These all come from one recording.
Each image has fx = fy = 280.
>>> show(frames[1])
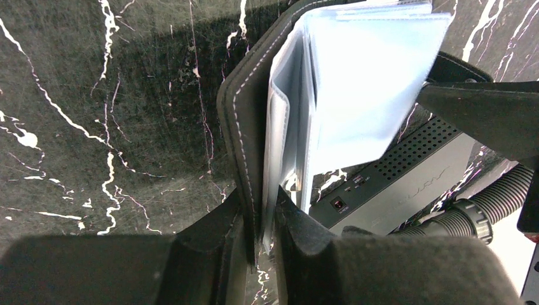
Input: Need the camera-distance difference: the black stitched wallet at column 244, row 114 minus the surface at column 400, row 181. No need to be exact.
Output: approx. -14 cm
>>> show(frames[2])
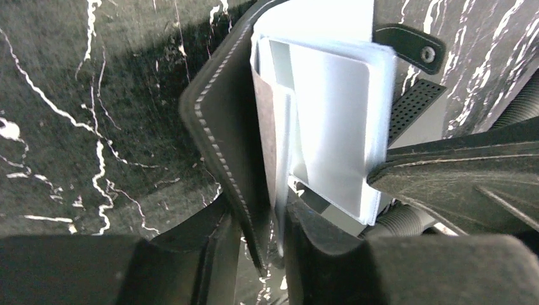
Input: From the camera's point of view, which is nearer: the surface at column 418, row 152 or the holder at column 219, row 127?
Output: the holder at column 219, row 127
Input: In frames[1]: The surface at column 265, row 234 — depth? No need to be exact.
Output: approx. 11 cm
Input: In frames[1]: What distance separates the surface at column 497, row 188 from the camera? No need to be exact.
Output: approx. 40 cm
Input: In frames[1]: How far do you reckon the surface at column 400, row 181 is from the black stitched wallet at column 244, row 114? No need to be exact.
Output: approx. 18 cm
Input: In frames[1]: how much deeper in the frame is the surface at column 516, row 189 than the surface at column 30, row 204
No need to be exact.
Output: approx. 27 cm
